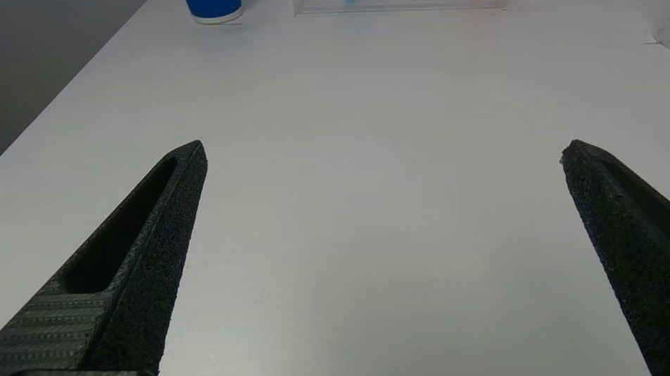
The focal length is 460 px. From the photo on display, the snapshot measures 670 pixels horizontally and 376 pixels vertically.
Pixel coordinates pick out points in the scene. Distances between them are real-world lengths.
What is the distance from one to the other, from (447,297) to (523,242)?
6.0 cm

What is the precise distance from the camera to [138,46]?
1.577ft

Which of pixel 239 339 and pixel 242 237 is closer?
pixel 239 339

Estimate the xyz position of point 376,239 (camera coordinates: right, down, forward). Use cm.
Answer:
(2.5, 3.0, 26.8)

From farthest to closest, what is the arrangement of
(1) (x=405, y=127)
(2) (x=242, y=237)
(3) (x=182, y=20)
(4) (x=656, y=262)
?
(3) (x=182, y=20) → (1) (x=405, y=127) → (2) (x=242, y=237) → (4) (x=656, y=262)

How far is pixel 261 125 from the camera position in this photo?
35.9 centimetres

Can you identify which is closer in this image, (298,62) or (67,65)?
(298,62)

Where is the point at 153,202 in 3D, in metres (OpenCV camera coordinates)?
(-0.038, 0.003, 0.097)

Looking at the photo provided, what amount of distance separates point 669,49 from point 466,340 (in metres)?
0.38

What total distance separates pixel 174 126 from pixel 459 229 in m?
0.24

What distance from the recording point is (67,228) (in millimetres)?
293

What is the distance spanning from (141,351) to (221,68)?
38.5cm

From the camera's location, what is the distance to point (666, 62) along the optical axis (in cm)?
39.2

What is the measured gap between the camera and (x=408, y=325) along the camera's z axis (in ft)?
0.75

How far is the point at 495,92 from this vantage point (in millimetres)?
373

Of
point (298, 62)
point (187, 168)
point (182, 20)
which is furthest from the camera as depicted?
point (182, 20)

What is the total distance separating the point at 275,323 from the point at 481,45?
33.7cm

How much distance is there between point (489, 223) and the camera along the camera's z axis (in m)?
0.27

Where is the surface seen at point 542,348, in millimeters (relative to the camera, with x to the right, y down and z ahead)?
(98, 76, 213)

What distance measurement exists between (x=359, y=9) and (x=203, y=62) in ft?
0.62

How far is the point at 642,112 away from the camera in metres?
0.34

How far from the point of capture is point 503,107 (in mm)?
355

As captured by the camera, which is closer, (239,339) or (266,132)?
(239,339)
